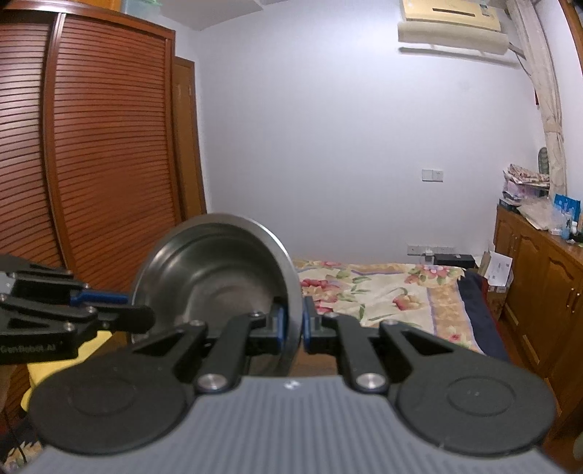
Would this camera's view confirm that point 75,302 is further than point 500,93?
No

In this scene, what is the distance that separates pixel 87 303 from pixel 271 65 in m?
2.288

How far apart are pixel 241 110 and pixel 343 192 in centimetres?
111.6

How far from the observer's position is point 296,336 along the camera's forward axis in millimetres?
110

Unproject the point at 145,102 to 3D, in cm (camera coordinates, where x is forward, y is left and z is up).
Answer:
(103.0, 70.8, 64.8)

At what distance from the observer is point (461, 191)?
1.769 meters

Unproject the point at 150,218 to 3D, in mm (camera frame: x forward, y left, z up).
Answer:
(1168, 691, 92)

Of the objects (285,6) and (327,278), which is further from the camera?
(285,6)

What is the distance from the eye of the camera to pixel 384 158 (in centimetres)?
189.1

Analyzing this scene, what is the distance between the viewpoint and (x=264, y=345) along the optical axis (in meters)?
0.091

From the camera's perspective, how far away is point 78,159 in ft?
2.412

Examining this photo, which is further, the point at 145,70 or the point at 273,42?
the point at 273,42

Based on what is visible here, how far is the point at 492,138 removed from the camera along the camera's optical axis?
1.549 meters

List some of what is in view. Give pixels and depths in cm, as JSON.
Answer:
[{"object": "bowl", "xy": [215, 276], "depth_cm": 18.4}, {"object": "slatted wooden wardrobe", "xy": [91, 145], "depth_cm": 78.6}]

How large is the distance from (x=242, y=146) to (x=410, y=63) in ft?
5.070

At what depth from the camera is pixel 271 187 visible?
2237mm

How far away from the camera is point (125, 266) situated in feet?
3.350

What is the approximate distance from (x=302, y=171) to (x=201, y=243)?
2022 millimetres
